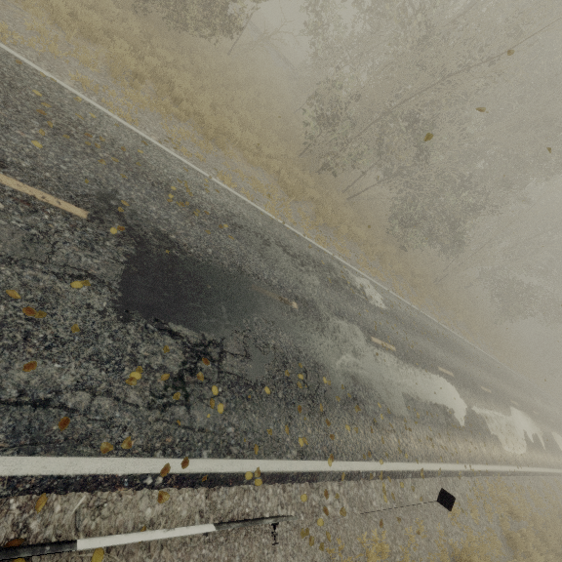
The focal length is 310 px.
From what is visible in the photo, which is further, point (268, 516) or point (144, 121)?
point (144, 121)

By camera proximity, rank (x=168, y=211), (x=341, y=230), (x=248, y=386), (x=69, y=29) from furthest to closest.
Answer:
1. (x=341, y=230)
2. (x=69, y=29)
3. (x=168, y=211)
4. (x=248, y=386)

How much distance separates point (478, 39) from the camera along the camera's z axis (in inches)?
424

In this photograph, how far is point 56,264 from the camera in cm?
434

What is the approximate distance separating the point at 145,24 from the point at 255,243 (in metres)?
9.38

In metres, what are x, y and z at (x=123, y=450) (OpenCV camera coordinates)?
(-1.94, 2.08, 3.77)

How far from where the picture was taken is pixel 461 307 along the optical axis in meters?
23.4

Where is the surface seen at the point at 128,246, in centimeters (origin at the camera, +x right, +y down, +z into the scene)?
(-265, -60, 538)

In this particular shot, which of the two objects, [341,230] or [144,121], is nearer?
[144,121]

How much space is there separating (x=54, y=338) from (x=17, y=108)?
4359 mm

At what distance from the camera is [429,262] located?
25603mm

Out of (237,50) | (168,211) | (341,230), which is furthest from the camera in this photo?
(237,50)

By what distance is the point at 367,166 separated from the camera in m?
17.0

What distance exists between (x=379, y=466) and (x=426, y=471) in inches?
92.2

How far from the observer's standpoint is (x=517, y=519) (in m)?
10.7

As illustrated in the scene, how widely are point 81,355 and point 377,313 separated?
32.5ft

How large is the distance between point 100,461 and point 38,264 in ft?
8.76

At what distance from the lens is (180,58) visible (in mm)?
12172

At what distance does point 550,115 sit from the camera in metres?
14.3

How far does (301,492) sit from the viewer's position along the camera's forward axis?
5358 millimetres

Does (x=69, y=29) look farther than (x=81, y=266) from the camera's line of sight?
Yes

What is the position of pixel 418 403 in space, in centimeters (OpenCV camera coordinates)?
(438, 393, 999)
